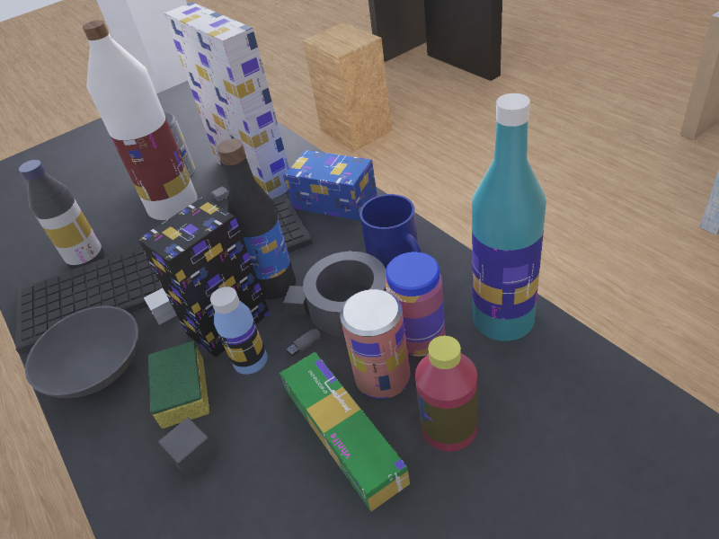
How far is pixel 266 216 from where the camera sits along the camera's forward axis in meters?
0.751

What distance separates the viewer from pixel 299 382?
0.683 metres

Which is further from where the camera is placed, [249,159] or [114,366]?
[249,159]

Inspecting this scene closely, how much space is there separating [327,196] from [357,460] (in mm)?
447

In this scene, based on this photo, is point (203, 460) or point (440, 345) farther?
point (203, 460)

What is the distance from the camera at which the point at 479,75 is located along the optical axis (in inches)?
109.30

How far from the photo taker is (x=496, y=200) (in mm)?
603

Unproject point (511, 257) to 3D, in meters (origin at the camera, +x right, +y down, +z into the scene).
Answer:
(0.161, -0.013, 0.637)

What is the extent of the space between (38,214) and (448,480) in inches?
26.41

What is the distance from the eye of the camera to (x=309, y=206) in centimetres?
96.1

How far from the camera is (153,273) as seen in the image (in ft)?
2.915

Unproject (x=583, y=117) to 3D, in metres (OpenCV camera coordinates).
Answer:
(0.904, -0.614, 2.430)

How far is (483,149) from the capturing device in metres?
2.362

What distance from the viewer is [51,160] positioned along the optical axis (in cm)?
120.6

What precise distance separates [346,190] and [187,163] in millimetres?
338

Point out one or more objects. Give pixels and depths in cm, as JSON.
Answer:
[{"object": "box", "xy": [230, 89], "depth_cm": 88.3}, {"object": "bowl", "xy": [83, 352], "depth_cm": 80.9}, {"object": "bottle", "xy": [60, 216], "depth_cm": 87.1}]

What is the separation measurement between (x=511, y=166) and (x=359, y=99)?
1862mm

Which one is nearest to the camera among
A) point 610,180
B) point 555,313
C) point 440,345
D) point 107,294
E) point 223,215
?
point 440,345
